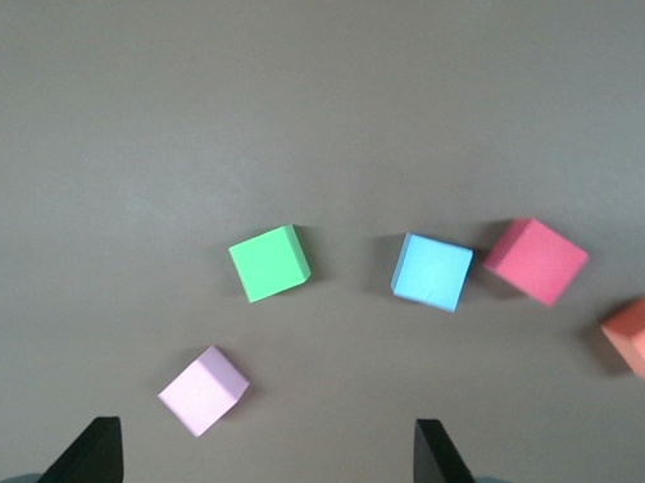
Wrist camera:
[INFO] pixel (x=216, y=381) distance to camera: 510 millimeters
[INFO] pixel (x=385, y=422) observed depth: 555 millimeters
[INFO] distance camera to pixel (x=467, y=447): 549 millimeters
[INFO] pixel (x=36, y=187) depth value: 573 millimeters
[INFO] spatial distance pixel (x=36, y=187) to pixel (x=71, y=345): 193 millimeters
[INFO] distance from pixel (x=385, y=422) to pixel (x=467, y=447): 94 millimeters
[INFO] pixel (x=216, y=381) / pixel (x=145, y=8) distance: 417 millimeters
